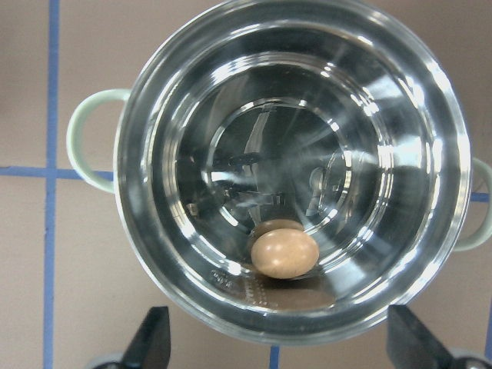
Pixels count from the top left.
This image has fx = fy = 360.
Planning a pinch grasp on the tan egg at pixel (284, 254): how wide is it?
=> 5.8 centimeters
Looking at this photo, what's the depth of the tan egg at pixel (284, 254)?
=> 30.2 centimeters
